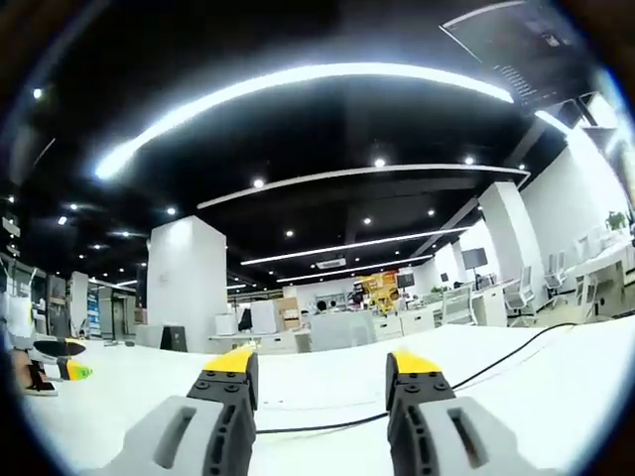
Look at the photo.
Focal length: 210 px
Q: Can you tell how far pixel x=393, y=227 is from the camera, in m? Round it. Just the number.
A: 4.9
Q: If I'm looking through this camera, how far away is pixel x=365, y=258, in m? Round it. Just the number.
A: 5.5
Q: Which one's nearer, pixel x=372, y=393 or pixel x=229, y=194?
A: pixel x=372, y=393
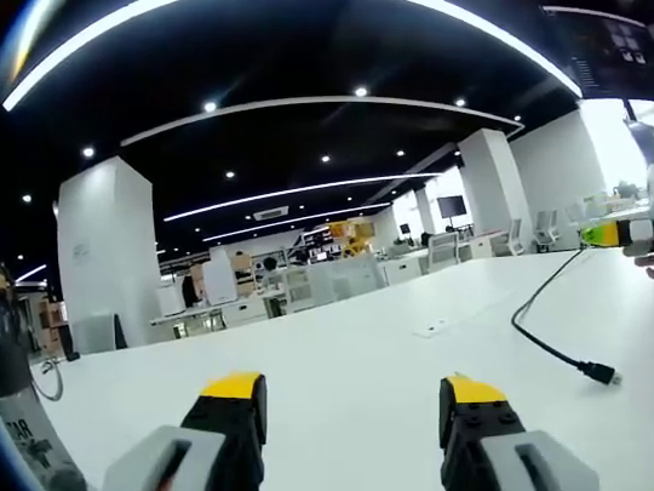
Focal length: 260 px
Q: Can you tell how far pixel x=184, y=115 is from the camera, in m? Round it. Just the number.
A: 2.4
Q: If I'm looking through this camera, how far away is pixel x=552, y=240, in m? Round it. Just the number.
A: 2.9
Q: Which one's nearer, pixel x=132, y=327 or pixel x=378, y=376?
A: pixel x=378, y=376
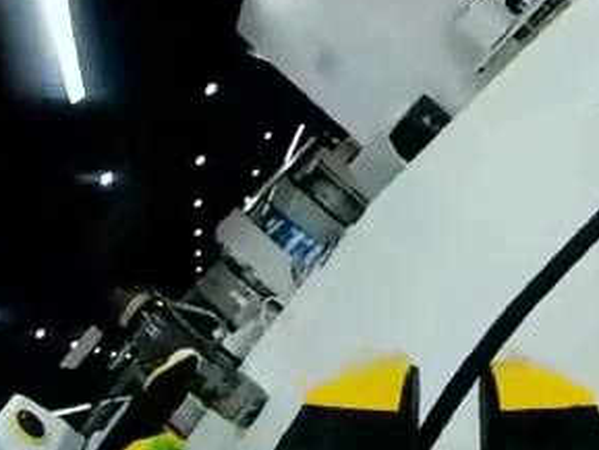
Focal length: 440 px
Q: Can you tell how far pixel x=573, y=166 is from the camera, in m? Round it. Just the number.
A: 0.2
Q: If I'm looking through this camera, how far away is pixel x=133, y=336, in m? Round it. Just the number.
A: 0.6
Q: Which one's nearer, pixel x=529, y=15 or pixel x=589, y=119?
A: pixel x=589, y=119
